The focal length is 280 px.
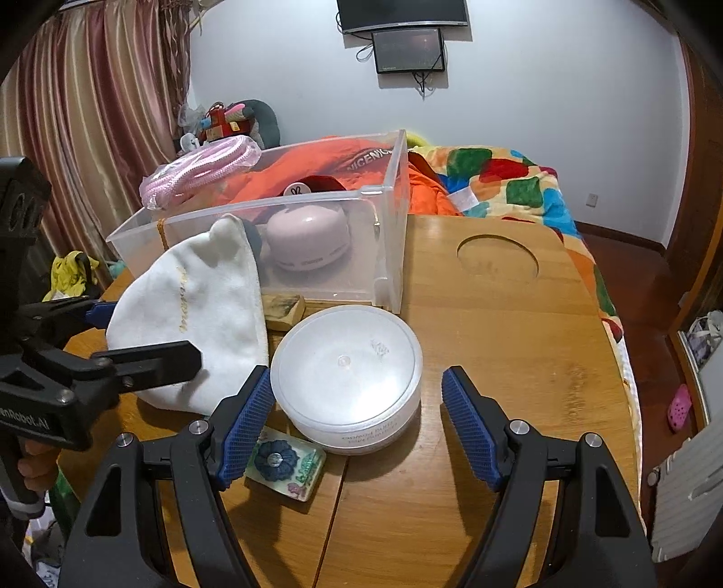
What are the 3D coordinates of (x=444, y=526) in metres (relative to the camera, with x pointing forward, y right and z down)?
(0.081, 0.036, 0.091)

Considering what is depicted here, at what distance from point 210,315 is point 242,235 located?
0.046 meters

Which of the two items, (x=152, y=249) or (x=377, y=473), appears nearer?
(x=377, y=473)

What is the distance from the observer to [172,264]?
0.442 ft

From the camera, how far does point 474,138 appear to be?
4.513ft

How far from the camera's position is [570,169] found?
1.243 metres

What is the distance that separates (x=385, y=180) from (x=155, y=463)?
142 mm

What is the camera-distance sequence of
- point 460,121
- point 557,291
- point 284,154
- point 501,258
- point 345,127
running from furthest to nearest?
1. point 345,127
2. point 460,121
3. point 284,154
4. point 501,258
5. point 557,291

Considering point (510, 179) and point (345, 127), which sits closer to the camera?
point (510, 179)

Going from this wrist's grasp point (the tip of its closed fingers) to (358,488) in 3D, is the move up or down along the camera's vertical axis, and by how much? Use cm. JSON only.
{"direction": "down", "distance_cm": 4.3}

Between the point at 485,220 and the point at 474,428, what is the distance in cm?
22.4

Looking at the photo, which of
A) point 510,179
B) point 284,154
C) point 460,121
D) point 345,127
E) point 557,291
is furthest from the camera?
point 345,127

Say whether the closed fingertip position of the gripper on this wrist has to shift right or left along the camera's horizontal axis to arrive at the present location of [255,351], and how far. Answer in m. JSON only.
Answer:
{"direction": "left", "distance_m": 0.050}

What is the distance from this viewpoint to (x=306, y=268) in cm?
16.0

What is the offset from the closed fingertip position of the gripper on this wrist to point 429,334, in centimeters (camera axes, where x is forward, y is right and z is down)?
(2.6, 4.1, -1.7)

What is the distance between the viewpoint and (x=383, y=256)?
141mm

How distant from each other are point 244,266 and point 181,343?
0.054 meters

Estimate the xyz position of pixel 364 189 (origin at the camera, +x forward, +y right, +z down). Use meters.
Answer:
(0.118, 0.004, -0.049)

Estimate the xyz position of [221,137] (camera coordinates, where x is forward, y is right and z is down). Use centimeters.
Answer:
(141.8, -86.1, -104.0)

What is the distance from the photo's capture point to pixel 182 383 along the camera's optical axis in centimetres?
11.1

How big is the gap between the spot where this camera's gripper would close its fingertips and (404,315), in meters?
0.056

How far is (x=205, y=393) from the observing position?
0.112 metres

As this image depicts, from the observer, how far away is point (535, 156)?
129.5cm

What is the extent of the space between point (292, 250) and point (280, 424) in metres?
0.092

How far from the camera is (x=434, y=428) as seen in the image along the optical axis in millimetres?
115

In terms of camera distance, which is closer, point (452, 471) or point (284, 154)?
point (452, 471)

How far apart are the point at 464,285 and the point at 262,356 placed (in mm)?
136
